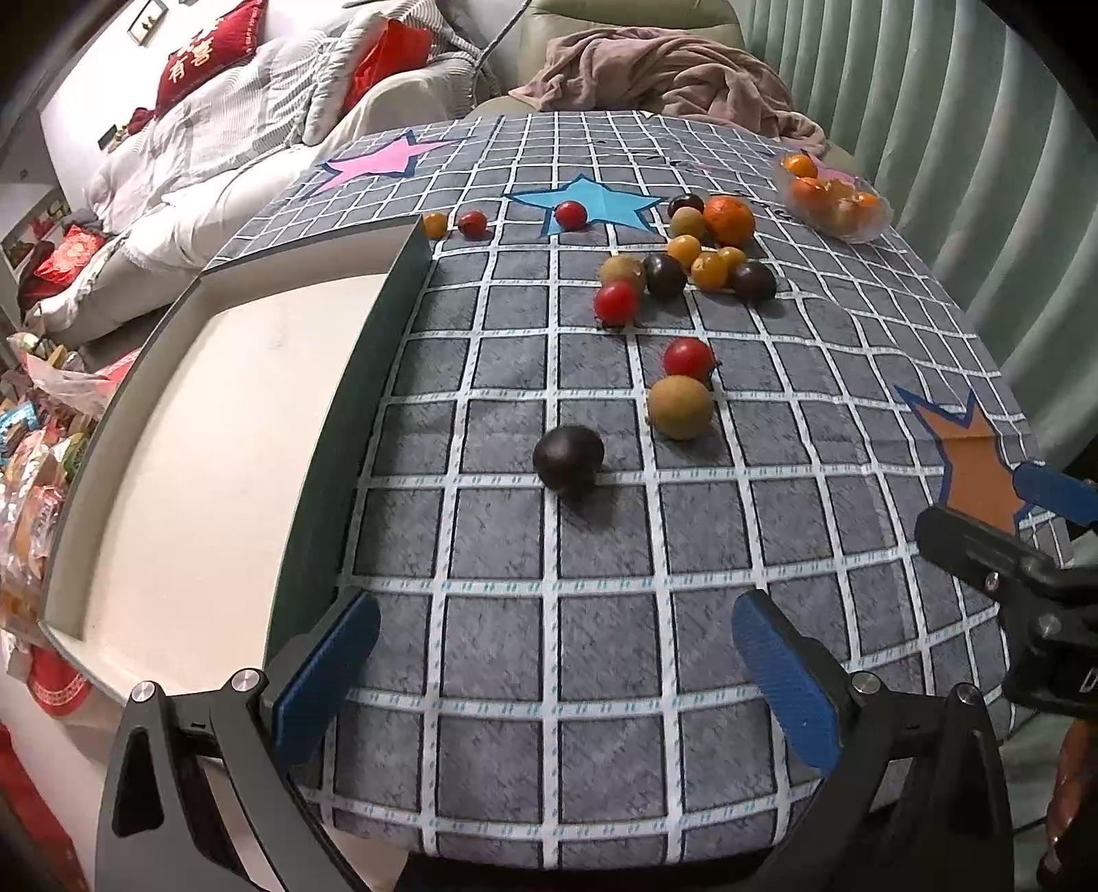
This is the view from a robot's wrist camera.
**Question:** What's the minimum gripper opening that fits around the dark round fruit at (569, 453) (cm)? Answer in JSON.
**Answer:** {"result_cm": 2.5}

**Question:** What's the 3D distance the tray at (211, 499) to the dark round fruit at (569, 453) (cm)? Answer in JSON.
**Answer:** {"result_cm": 17.3}

